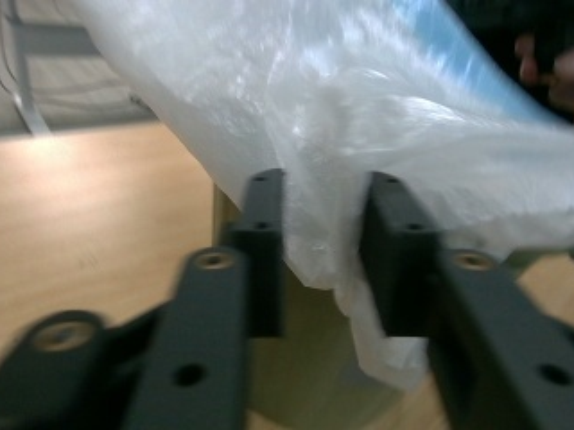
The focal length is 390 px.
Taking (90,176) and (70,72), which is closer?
(90,176)

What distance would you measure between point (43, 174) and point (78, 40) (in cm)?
159.3

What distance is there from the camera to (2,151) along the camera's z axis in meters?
0.441

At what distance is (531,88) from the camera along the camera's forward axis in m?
0.235

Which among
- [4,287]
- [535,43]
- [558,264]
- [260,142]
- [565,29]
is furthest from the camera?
[558,264]

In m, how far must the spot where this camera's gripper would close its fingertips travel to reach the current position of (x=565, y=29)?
0.183

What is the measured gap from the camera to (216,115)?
154 millimetres

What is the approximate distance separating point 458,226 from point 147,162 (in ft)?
1.435

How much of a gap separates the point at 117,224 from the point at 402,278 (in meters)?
0.353

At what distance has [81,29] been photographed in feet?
5.535

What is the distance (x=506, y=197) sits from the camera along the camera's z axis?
0.119 m

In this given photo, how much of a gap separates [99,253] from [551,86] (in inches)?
14.31

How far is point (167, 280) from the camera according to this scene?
341 millimetres

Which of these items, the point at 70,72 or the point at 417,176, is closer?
the point at 417,176

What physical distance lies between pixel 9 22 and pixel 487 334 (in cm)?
195.4

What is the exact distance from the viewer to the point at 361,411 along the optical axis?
0.242m

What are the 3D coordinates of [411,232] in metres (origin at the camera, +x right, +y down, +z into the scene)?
(0.028, 0.004, 0.085)

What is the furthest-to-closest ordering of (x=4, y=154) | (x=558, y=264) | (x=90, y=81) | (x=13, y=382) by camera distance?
(x=90, y=81) > (x=558, y=264) > (x=4, y=154) > (x=13, y=382)

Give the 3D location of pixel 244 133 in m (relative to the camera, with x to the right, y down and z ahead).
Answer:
(-0.016, -0.032, 0.153)

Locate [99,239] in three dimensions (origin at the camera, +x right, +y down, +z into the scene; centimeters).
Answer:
(-17.3, 2.2, 36.5)

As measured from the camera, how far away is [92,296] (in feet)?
1.023

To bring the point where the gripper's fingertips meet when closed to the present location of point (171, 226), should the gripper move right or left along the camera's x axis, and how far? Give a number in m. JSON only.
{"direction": "left", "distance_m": 0.125}

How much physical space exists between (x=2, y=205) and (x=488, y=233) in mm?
419

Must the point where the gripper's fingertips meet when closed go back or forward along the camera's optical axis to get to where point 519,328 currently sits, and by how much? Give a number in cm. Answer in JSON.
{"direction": "back", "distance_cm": 4.7}

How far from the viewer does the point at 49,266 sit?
328 mm

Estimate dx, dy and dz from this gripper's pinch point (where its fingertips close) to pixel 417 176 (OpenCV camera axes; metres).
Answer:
(0.034, -0.008, 0.016)
